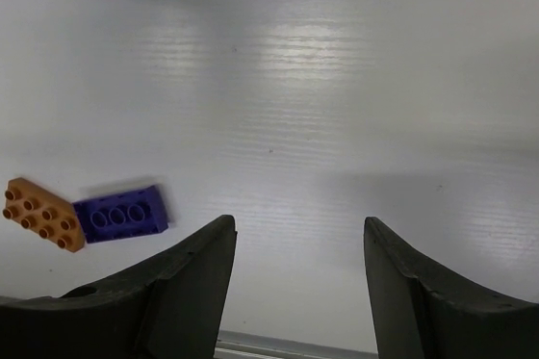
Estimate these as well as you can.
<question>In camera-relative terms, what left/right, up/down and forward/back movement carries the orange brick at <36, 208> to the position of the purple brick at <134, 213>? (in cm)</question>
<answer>Right: 7.9 centimetres / down: 0.2 centimetres / back: 1.5 centimetres</answer>
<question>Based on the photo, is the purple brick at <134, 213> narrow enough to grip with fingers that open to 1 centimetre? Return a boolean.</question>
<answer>False</answer>
